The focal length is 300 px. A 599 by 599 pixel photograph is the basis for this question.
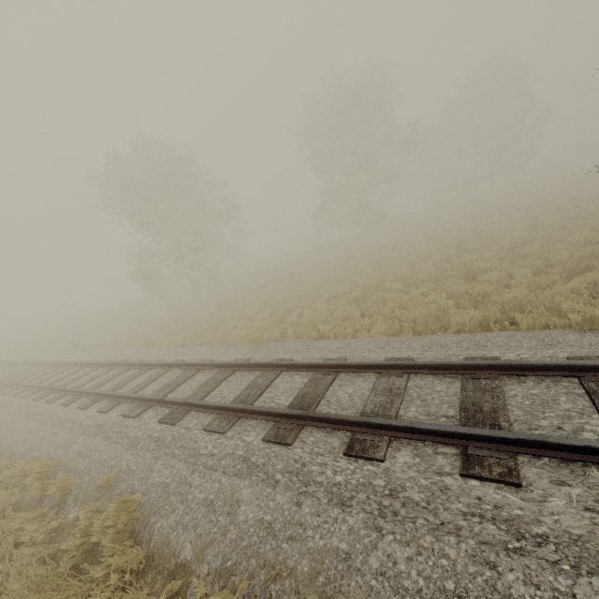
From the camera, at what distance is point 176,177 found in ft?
70.6

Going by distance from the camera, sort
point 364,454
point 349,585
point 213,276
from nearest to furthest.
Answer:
point 349,585 → point 364,454 → point 213,276

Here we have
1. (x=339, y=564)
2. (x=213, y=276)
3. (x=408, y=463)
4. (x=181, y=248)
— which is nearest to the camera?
(x=339, y=564)

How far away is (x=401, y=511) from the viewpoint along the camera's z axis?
3.21m

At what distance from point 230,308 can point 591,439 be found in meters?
14.5

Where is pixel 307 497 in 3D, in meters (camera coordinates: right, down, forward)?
(0.10, 2.47, 3.73)

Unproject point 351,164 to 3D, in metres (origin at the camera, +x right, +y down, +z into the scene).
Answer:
(4.84, -12.60, 27.91)

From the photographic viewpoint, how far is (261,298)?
16359 millimetres

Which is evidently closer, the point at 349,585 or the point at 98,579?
the point at 349,585

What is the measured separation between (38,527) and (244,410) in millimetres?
3733

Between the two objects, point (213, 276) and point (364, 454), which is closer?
point (364, 454)

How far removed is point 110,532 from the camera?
3.98 meters

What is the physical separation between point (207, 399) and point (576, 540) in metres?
5.94

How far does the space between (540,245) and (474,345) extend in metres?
8.18

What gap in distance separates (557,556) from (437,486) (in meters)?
1.00

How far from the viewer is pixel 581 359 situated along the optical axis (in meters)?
4.39

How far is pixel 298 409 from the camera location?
17.0 ft

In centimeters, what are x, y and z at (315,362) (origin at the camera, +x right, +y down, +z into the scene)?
(34, 132, 626)

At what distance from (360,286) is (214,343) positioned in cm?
659

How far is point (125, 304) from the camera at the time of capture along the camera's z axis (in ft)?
107

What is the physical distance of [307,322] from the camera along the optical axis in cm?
1034

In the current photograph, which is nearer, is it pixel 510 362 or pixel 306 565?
pixel 306 565
